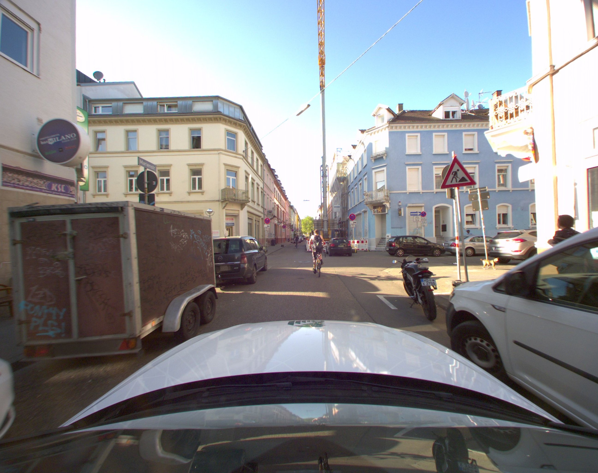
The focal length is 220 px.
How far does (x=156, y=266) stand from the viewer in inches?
118

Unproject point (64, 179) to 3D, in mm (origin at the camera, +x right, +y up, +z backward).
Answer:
(-5892, 1345, -5514)

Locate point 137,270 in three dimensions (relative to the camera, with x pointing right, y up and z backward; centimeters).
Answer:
(-197, -41, -267)

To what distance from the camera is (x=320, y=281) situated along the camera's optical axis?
7.45 m

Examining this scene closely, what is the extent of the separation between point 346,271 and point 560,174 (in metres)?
6.67

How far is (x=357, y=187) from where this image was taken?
26.1 metres

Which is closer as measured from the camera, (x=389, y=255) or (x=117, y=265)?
(x=117, y=265)

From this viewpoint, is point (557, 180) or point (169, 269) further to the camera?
point (557, 180)

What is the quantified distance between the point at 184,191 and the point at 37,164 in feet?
50.8

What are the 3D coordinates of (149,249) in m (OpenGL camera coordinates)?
(-1.98, -0.18, -2.88)

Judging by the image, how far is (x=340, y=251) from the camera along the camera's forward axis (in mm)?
16790

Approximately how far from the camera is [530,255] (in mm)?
1884

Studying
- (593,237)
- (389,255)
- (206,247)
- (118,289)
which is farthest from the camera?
(389,255)

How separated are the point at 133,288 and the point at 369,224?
66.3ft

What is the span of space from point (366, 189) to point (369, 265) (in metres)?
13.7

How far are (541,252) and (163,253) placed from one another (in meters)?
4.18

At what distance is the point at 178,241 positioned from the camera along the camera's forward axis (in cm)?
362

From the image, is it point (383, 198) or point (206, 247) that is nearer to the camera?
point (206, 247)

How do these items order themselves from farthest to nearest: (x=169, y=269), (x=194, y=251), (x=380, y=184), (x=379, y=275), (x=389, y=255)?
(x=380, y=184), (x=389, y=255), (x=379, y=275), (x=194, y=251), (x=169, y=269)

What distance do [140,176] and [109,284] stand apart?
4.58m

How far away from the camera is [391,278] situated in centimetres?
814

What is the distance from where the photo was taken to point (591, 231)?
1.51 metres

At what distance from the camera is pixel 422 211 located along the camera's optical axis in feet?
55.8
